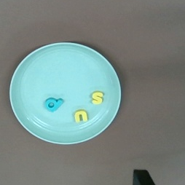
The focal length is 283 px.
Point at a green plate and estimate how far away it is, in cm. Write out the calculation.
Pixel: (63, 76)
Edges: (9, 93), (121, 93)
Apparent span = 121 − 9 = 112 px
Actual span ≈ 19.9 cm
Distance = focal length × actual span ÷ apparent span = 283 × 19.9 ÷ 112 = 50.3 cm
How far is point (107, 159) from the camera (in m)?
0.579
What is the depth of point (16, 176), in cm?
59.4
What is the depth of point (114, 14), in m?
0.478
